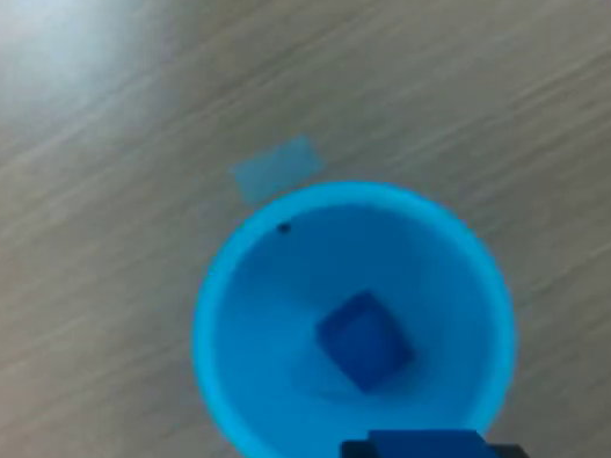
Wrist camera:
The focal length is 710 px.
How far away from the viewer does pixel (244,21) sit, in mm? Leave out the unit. 276
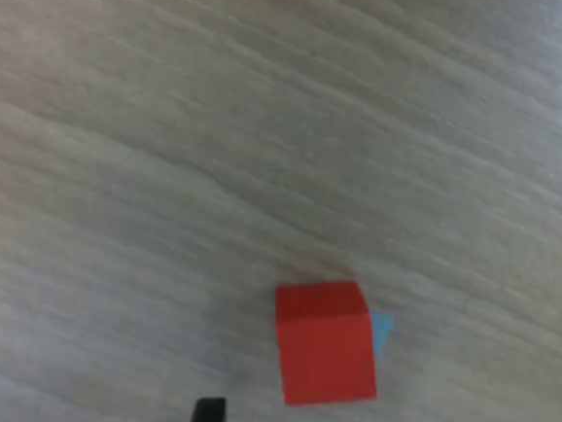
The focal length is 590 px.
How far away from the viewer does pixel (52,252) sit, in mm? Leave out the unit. 178
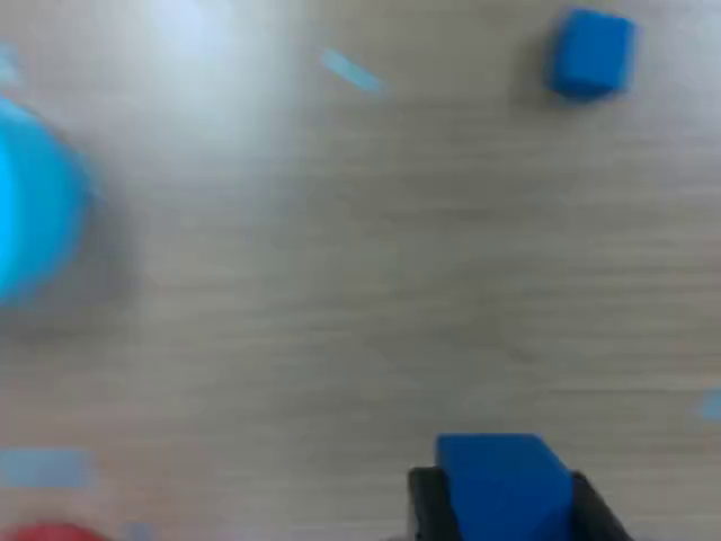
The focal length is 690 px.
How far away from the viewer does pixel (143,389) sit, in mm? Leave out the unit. 311
